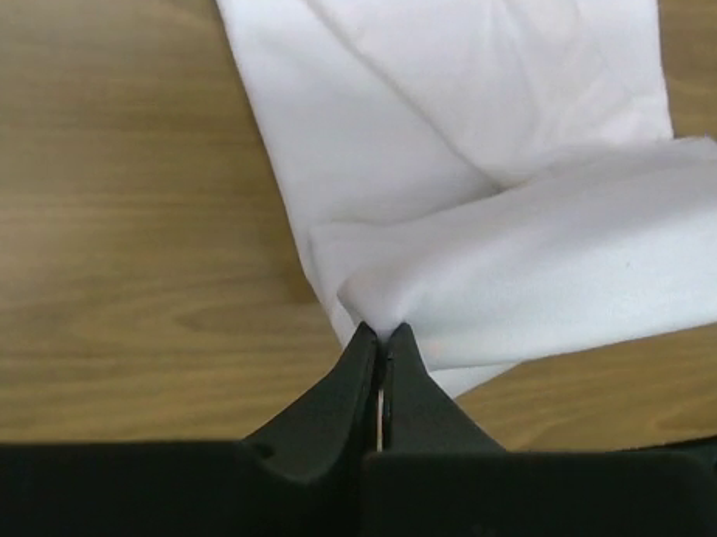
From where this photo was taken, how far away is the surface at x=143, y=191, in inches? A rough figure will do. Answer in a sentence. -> It's about 10in away.
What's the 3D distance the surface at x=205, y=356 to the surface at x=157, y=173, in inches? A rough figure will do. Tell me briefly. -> Roughly 3in.
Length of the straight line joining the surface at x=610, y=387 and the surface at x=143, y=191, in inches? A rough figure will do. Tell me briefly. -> About 12in apart.
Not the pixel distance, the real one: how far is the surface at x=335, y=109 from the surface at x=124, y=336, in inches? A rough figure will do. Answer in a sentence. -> They're about 5in apart.
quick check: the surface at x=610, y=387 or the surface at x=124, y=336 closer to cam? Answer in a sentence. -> That would be the surface at x=124, y=336.
